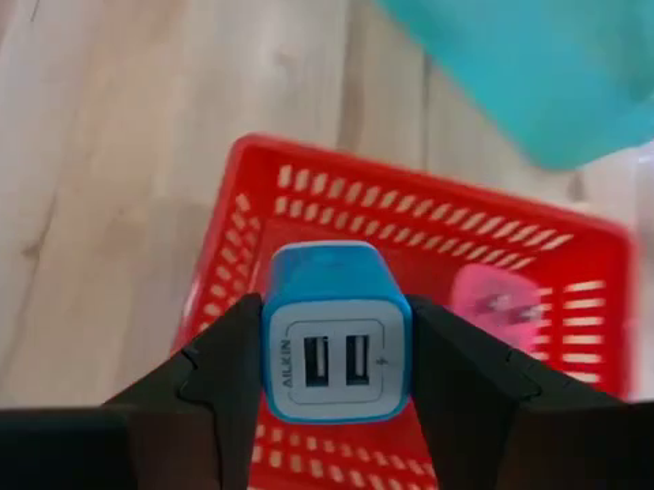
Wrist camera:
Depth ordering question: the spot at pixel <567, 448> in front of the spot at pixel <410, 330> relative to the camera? yes
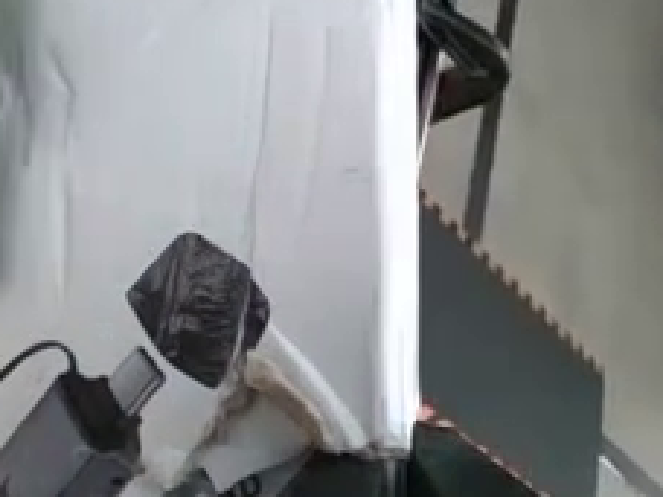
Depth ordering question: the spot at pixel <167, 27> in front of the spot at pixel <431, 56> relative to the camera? yes
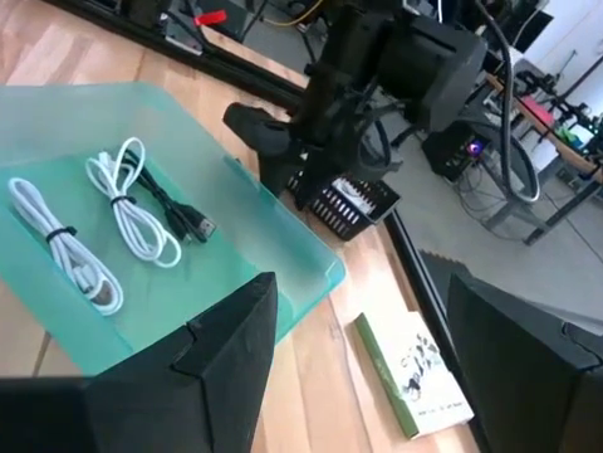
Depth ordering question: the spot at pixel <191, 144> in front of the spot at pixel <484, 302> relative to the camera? no
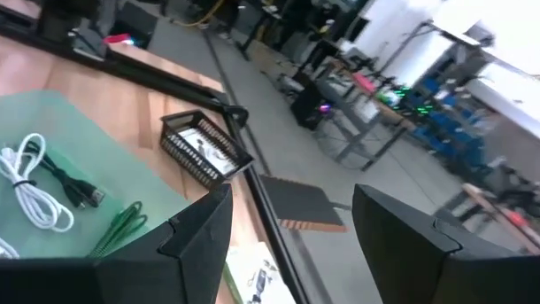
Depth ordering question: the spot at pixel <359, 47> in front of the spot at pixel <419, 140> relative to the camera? yes
